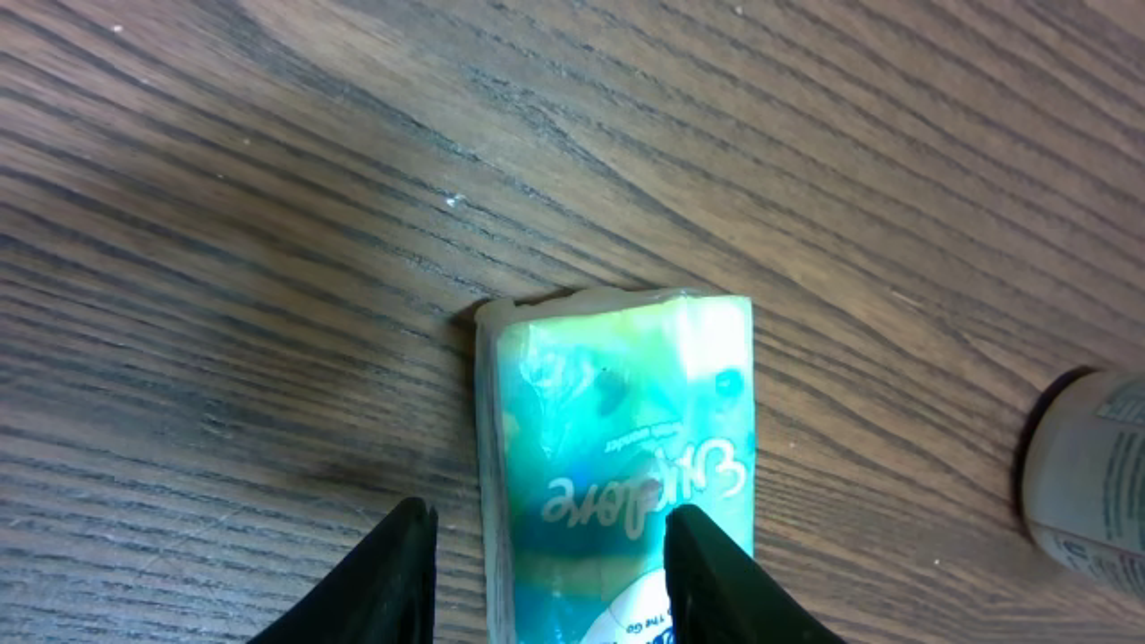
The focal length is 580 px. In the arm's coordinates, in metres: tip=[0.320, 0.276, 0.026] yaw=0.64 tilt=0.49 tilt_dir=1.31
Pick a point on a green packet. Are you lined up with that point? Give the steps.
Green packet: pixel (618, 394)
Going straight down, the gripper lands at: (562, 526)
Error right in the image ~ 0.011 m
Error up in the image ~ 0.022 m
Image right, in the arm's axes = (cos(yaw), sin(yaw)) = (cos(0.64), sin(0.64)) = (0.802, 0.597)
Image up, in the arm's axes = (-sin(yaw), cos(yaw)) = (-0.597, 0.802)
Move = error right * image right + error up * image up = 0.011 * (0.802, 0.597) + 0.022 * (-0.597, 0.802) = (-0.004, 0.024) m
Target = tip + move = (0.320, 0.276) + (-0.004, 0.024) = (0.316, 0.300) m
Distance to move = sqrt((-0.004)**2 + 0.024**2) = 0.024 m
Lined up (within 0.02 m)? 0.024 >= 0.02, so no
